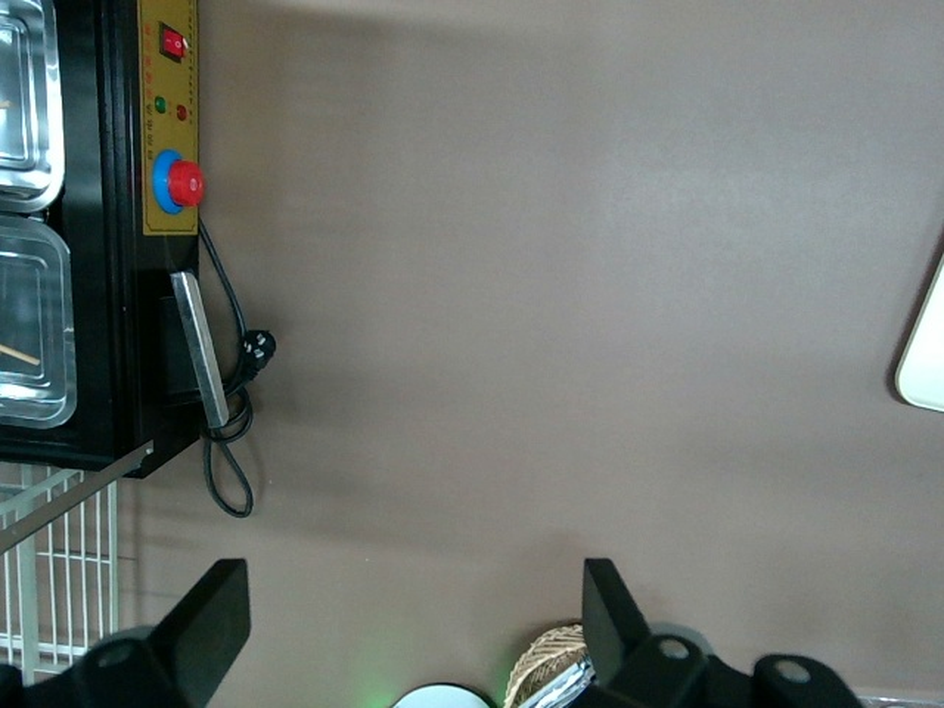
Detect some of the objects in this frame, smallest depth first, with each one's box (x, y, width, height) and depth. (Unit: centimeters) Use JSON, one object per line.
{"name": "clear plastic container", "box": [0, 215, 77, 214], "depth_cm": 47.7}
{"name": "wicker basket", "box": [503, 624, 84, 84], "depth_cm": 64.8}
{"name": "white wire rack", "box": [0, 463, 119, 220], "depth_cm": 70.1}

